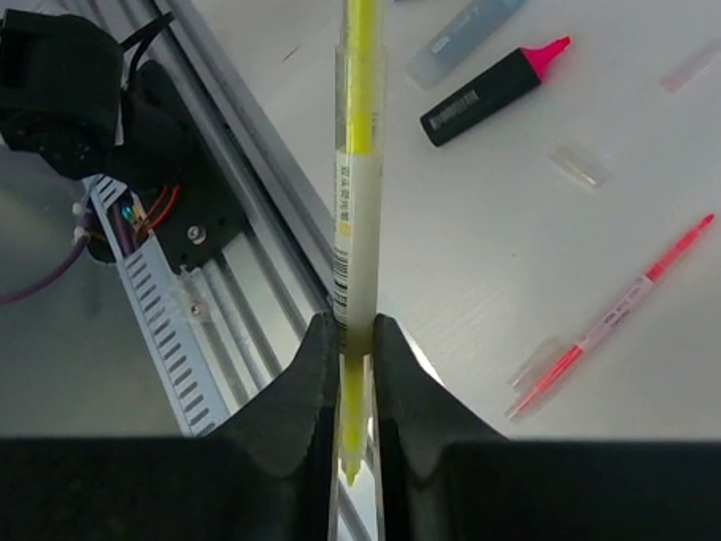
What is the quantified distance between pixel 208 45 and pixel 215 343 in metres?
0.256

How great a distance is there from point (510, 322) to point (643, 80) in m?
0.154

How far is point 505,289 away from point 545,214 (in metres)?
0.047

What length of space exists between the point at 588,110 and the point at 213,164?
0.883ft

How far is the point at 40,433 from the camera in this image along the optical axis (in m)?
0.499

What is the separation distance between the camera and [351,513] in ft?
1.194

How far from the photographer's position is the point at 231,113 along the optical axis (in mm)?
486

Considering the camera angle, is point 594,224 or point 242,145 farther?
point 242,145

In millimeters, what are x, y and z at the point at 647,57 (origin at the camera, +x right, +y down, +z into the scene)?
(160, -119, 339)

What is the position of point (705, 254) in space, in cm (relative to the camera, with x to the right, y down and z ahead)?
(17.1, -0.8, 30.5)

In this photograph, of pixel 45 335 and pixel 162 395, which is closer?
pixel 162 395

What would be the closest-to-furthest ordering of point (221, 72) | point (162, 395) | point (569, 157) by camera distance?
1. point (569, 157)
2. point (162, 395)
3. point (221, 72)

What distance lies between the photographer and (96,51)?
1.252ft

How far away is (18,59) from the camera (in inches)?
14.36

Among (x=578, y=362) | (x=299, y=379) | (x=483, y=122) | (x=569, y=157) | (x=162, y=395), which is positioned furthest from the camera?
(x=162, y=395)

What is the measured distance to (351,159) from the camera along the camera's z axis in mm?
126

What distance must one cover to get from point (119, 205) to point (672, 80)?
0.419 metres

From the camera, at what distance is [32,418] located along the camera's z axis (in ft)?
1.663

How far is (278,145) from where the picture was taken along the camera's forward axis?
1.492 feet

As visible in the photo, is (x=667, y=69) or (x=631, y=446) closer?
(x=631, y=446)

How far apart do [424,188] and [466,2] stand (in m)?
0.130

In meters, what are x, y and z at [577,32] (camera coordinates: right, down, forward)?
(0.129, -0.142, 0.362)

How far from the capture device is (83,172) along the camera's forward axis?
417mm
